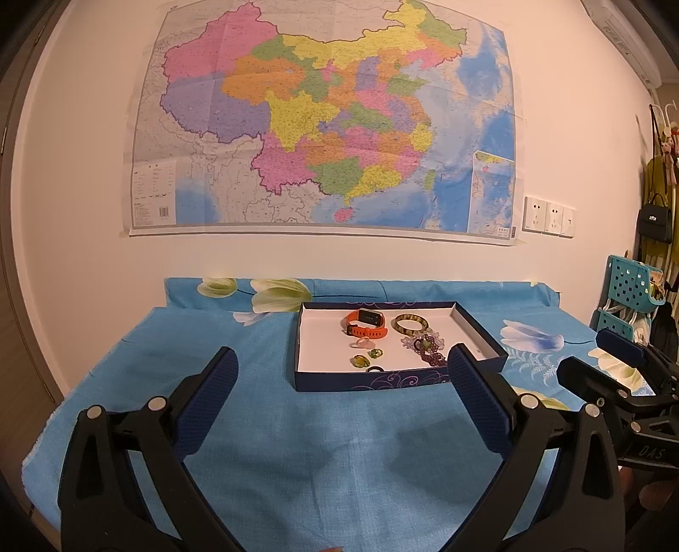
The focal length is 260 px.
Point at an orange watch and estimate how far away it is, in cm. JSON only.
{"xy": [368, 317], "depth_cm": 44.3}
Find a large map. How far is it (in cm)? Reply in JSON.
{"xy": [335, 116], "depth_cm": 43.3}
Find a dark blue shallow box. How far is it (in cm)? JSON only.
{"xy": [324, 349], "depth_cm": 37.0}
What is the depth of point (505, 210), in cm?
52.3
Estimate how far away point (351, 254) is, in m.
0.524
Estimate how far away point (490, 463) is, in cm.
17.5
